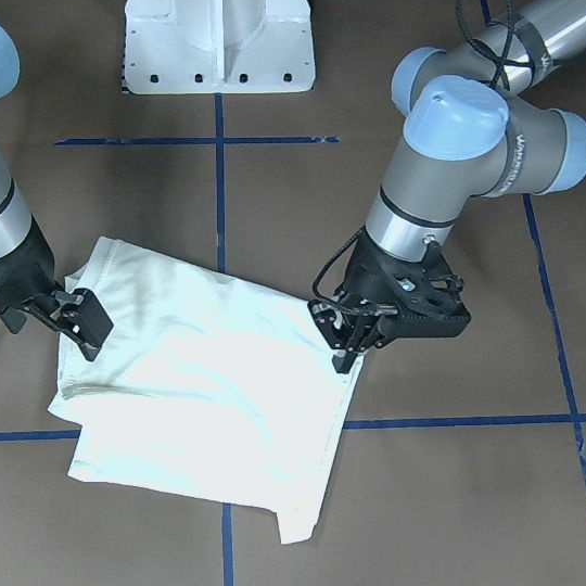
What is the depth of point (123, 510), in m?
0.791
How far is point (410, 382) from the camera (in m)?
0.871
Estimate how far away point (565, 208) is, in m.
0.977
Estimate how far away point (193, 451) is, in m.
0.809
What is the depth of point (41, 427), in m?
0.824
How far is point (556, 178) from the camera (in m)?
0.676
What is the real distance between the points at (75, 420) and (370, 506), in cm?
33.4
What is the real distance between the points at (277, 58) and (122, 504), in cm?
63.9
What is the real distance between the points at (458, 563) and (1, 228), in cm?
55.5
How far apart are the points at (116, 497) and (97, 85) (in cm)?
56.6
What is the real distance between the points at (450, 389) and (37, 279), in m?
0.479
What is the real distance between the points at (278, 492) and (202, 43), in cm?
63.5
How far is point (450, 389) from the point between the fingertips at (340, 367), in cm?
13.8
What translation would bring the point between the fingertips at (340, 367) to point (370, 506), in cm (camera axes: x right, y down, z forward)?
3.0, 14.8, -2.7
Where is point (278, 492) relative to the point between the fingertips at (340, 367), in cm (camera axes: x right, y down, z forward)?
-6.9, 12.7, -5.6
